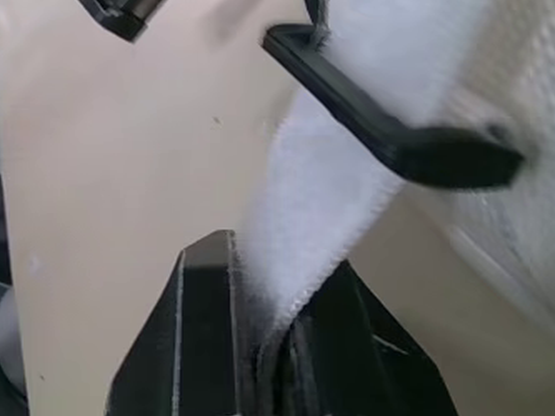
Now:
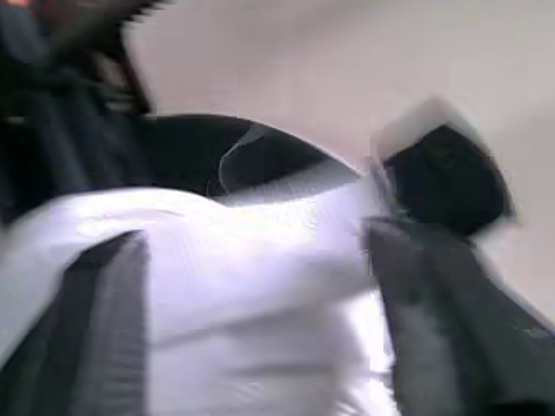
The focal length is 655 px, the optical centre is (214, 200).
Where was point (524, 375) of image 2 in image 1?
on the gripper
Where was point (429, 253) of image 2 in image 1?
on the gripper
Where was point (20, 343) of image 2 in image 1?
on the gripper
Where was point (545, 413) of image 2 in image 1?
on the gripper
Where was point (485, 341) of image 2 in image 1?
on the gripper
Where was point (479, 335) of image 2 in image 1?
on the gripper
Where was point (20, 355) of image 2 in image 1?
on the gripper
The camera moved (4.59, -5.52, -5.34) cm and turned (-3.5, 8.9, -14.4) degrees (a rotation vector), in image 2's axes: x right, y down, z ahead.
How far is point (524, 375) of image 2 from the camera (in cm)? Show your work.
In image 1: it moves with the camera, so can't triangulate
Depth by eye ≈ 6.4 cm
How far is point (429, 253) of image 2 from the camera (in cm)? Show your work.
In image 1: it moves with the camera, so can't triangulate
Depth by eye ≈ 8.0 cm
